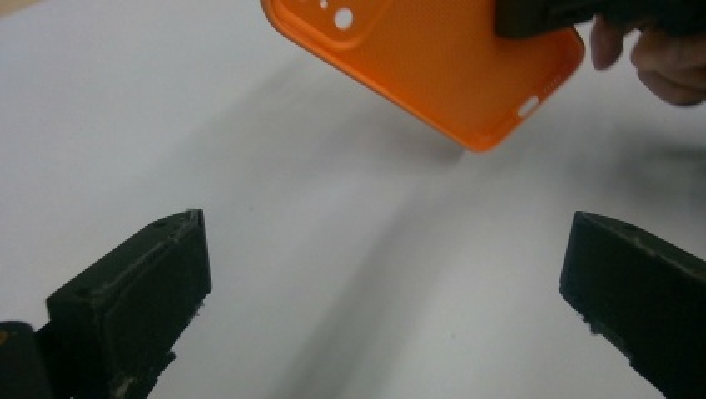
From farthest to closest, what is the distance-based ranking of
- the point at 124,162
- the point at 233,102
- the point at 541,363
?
the point at 233,102, the point at 124,162, the point at 541,363

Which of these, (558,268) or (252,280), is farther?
(558,268)

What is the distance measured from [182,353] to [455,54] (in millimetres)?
183

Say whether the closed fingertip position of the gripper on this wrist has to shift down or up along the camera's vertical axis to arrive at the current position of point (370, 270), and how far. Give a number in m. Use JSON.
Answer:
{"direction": "down", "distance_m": 0.030}

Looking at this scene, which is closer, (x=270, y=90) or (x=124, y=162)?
(x=124, y=162)

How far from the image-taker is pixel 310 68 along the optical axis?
0.895 ft

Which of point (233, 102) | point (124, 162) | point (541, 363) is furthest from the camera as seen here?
point (233, 102)

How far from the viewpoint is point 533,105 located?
0.197 meters

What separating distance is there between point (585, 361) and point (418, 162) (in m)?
0.143

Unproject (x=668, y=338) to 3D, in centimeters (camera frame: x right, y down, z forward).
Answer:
(5.7, 2.5, 6.5)

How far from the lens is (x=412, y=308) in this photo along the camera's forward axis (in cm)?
18.6

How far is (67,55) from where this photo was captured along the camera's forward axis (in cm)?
24.6

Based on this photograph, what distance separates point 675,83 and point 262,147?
0.769ft

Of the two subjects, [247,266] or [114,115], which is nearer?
[247,266]

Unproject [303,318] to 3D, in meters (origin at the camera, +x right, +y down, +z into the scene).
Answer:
(-0.024, 0.058, 0.176)

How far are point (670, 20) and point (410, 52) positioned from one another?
3.86 inches

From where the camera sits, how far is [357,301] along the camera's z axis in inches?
7.25

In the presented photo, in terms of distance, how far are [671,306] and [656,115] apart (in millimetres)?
322

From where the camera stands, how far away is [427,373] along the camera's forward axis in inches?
6.72

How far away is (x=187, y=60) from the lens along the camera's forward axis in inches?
10.21

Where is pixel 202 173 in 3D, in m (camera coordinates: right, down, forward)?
(-0.088, -0.015, 0.211)

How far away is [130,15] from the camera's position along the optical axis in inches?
10.91

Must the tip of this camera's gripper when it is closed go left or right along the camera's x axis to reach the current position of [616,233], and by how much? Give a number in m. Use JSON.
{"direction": "right", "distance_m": 0.046}

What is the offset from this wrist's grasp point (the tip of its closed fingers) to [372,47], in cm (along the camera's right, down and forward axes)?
(-0.2, -7.1, 3.8)

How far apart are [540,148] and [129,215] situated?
0.269 m

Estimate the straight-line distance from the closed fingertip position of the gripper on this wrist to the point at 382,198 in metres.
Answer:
0.107

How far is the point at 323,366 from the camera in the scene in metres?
0.166
